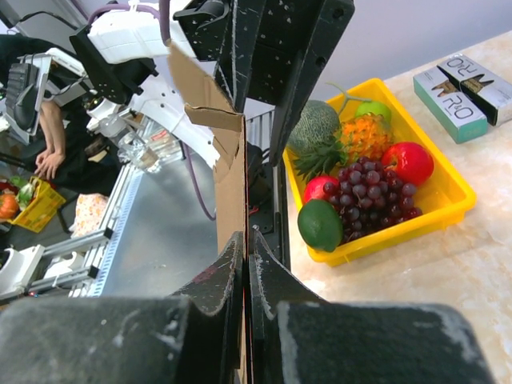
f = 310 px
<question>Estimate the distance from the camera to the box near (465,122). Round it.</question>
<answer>21 in.</answer>
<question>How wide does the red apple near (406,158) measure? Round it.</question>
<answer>3 in.</answer>
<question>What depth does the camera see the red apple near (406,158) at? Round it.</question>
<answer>19 in.</answer>
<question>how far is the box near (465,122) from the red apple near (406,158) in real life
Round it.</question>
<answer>6 in.</answer>
